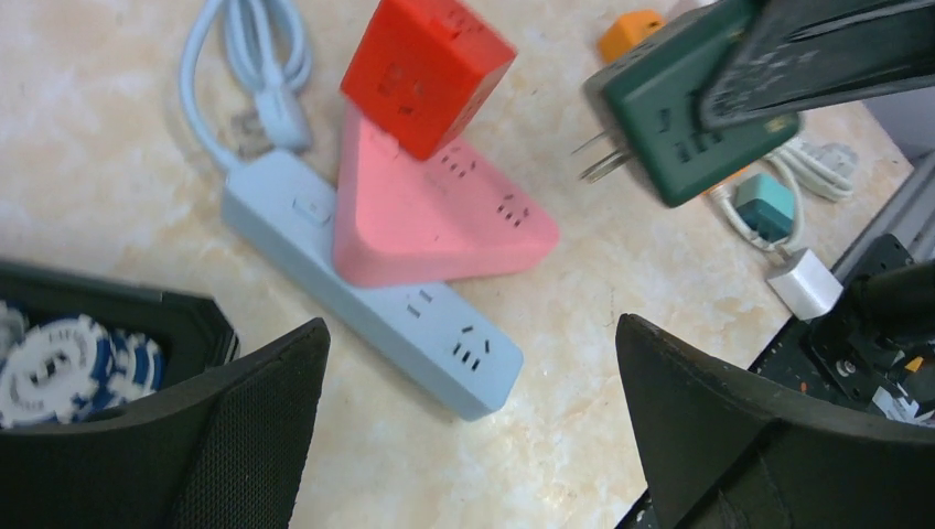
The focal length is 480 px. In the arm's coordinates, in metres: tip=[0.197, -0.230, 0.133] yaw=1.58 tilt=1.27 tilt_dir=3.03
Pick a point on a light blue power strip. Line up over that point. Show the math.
Light blue power strip: pixel (419, 332)
Where the gripper would land: (393, 379)
Gap right in the image ≈ 0.004 m
Gap up in the image ≈ 0.018 m
Image right, in the arm's axes = (cos(yaw), sin(yaw)) = (cos(1.58), sin(1.58)) = (-0.009, 1.000)
Image up, in the arm's axes = (-sin(yaw), cos(yaw)) = (-1.000, -0.009)
Move = gap right * image right + gap up * image up = 0.004 * (-0.009, 1.000) + 0.018 * (-1.000, -0.009) = (-0.018, 0.004) m
Goal = tip + move = (0.197, -0.230) + (-0.018, 0.004) = (0.179, -0.226) m
Length of the move = sqrt((-0.018)^2 + 0.004^2) = 0.018 m
Lined up before moving (within 0.02 m)? 0.018 < 0.02, so yes
